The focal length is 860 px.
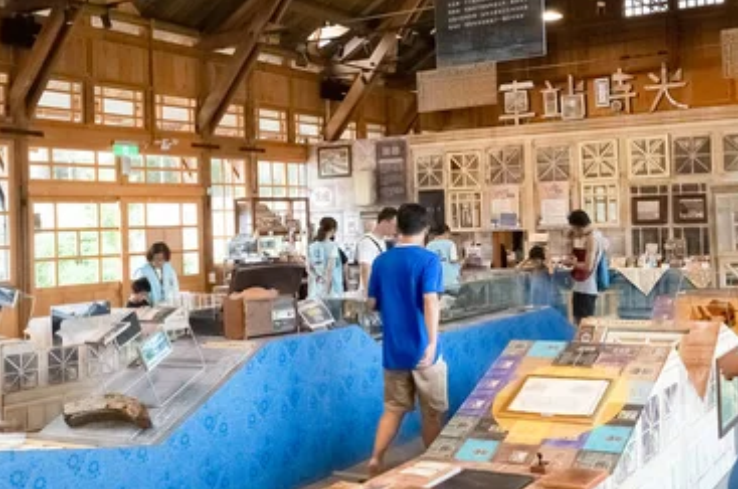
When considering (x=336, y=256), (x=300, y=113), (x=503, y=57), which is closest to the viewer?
(x=503, y=57)

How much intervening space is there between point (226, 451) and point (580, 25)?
12.2 meters

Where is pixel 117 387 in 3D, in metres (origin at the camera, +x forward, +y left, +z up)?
(3.96, 1.10, -0.62)

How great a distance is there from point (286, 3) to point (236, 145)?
240 centimetres

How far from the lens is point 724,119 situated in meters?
11.2

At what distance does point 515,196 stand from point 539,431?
969 centimetres

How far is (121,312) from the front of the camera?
21.3ft

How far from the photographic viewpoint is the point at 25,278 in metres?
10.5

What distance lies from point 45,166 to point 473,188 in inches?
243

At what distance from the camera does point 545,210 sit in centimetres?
1268

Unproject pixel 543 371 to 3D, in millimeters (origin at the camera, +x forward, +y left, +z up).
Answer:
(4068, -832, -601)

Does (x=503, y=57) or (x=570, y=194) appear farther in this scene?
(x=570, y=194)

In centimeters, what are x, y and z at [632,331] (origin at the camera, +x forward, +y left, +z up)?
(451, -140, -46)

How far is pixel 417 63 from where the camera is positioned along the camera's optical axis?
53.7ft

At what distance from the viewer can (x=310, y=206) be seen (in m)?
14.7

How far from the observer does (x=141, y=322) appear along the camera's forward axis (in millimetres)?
4473

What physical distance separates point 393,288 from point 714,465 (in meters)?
1.92

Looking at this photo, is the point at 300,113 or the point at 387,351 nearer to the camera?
the point at 387,351

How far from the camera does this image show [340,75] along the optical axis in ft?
50.3

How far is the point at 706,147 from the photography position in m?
11.4

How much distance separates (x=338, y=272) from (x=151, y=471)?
587cm

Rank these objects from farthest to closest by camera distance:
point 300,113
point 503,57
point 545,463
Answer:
1. point 300,113
2. point 503,57
3. point 545,463
